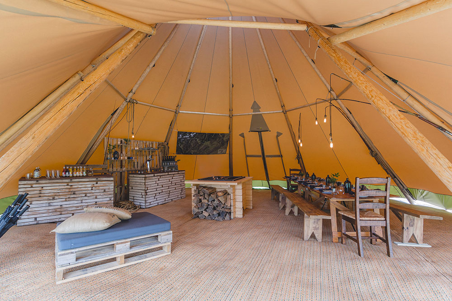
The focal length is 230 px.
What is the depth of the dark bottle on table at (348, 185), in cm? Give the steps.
Opposite edges: (347, 178), (347, 193)
Physical span ≈ 28.0 cm
Span in pixels = 193 - 178 = 15 px
Distance = focal length · physical span / span in pixels = 230 · 28.0 / 15 = 429.3 cm
